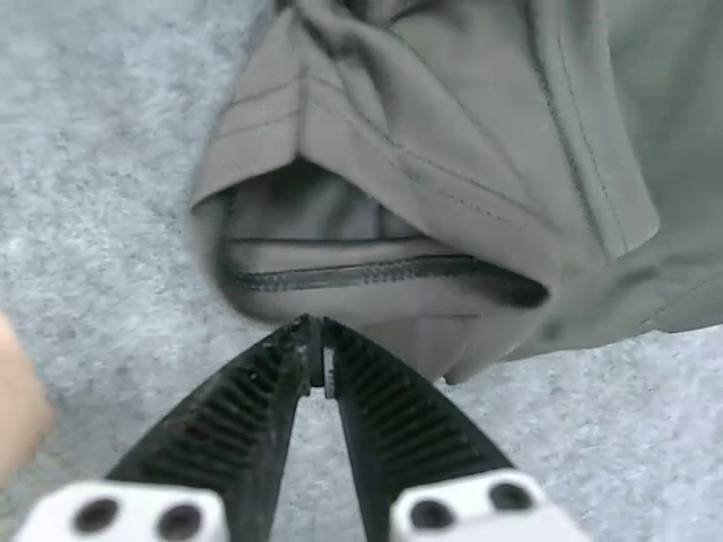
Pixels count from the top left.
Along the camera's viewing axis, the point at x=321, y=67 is 14 cm out.
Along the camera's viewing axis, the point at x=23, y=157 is 13 cm out.
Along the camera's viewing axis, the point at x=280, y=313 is 16 cm out.
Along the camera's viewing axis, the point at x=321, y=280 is 16 cm out.
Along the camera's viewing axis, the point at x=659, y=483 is 25 cm out.
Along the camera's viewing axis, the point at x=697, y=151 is 18 cm out.
